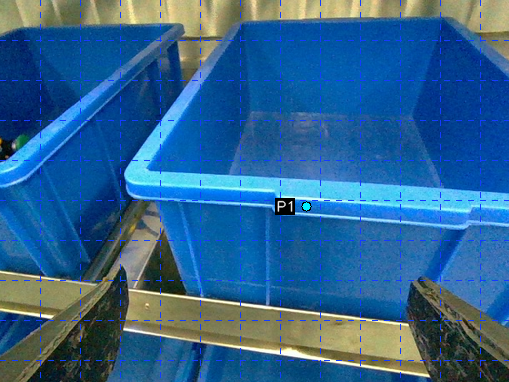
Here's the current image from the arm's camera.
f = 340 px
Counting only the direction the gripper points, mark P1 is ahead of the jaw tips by 0.116 m.
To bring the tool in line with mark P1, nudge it right.
